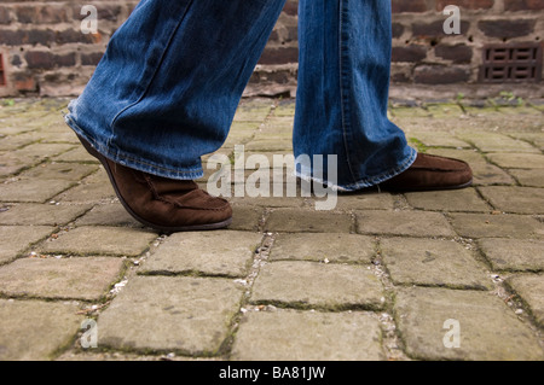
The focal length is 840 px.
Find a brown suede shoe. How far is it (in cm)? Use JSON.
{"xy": [165, 199], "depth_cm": 146.1}
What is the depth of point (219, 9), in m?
1.353
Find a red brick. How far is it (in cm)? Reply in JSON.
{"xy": [435, 29], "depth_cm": 307.7}
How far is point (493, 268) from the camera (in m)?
1.325
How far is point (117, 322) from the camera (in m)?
1.152
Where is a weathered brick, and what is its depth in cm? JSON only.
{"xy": [507, 28], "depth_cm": 304.0}
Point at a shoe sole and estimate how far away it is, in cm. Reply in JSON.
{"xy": [136, 215], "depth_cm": 147.1}
